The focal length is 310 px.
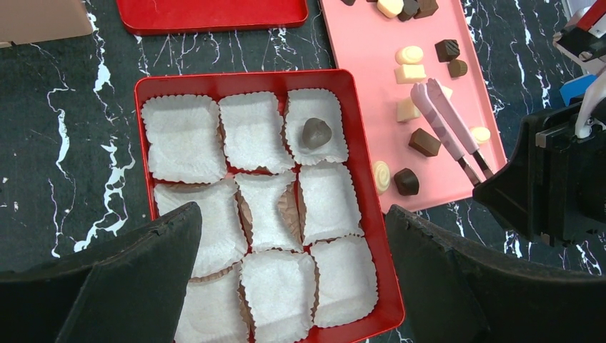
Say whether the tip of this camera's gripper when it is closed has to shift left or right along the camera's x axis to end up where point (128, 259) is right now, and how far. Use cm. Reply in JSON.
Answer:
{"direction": "left", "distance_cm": 4.5}

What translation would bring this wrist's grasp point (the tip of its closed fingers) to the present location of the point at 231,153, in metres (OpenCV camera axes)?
(-0.061, -0.038, 0.146)

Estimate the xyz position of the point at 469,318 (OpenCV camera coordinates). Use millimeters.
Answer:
(44, 37, 78)

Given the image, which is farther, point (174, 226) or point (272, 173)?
point (272, 173)

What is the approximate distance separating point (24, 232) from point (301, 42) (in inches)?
12.92

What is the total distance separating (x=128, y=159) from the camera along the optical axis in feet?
0.941

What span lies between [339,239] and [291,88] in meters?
0.166

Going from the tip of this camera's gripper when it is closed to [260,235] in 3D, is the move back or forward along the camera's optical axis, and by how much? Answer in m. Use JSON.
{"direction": "forward", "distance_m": 0.154}

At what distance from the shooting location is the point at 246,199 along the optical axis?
12.06 inches

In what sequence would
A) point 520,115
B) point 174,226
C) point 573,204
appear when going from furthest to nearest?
1. point 520,115
2. point 573,204
3. point 174,226

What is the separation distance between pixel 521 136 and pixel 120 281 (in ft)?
0.837

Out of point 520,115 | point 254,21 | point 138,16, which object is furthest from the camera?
point 520,115

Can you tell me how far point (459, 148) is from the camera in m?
0.319

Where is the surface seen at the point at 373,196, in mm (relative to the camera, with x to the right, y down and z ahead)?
(74, 22, 300)

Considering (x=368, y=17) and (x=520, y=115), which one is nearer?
(x=368, y=17)

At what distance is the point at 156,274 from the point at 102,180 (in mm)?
220

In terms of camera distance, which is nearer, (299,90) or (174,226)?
(174,226)

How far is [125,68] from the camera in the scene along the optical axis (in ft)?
0.980

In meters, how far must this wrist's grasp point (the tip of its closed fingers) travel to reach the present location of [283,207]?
0.162

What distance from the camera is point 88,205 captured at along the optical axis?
0.271 m

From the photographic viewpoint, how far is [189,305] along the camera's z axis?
278mm

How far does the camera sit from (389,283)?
0.298 meters

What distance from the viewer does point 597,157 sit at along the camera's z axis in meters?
0.192

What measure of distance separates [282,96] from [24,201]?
0.250 meters

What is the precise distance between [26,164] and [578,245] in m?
0.683

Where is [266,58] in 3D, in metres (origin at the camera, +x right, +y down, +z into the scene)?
(-0.034, -0.130, 0.346)

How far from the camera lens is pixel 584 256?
0.449 metres
